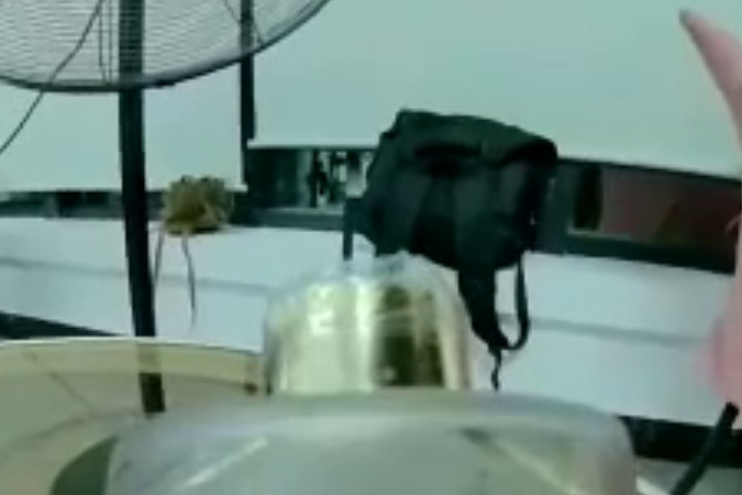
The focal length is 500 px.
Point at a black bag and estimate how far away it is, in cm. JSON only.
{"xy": [456, 189], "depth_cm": 98.4}
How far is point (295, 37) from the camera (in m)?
1.225
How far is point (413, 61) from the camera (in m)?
1.154
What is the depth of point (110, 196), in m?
1.588
